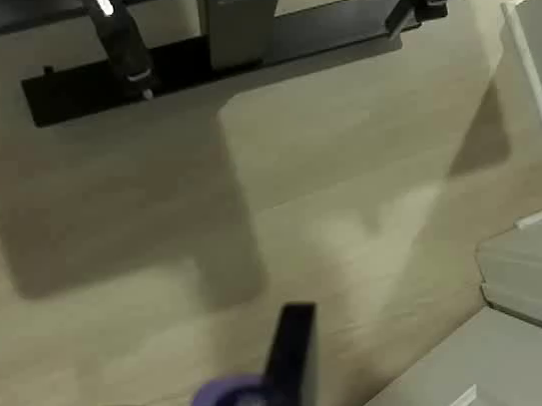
How far is the spot at (92, 106) from me, looking through this camera? Roughly is fine. Say it as you would aloud.
four feet
How far is the spot at (267, 298) from me, looking through this camera? Roughly is fine. Say it as you would aloud.
four feet
How far is the spot at (210, 217) from me, looking through this camera? Roughly is fine. Say it as you would aloud.
four feet
How far is the spot at (340, 62) from me, looking through this camera? Roughly is fine. Say it as you would aloud.
four feet
How far is the spot at (325, 24) from me, looking through this camera? Roughly is fine. Say it as you would aloud.
four feet
How far is the spot at (40, 245) from me, looking through this camera? Roughly is fine. Say it as you would aloud.
four feet
In this photo, does the spot at (98, 340) lie less than 2 feet from the point the shot was taken from?
no
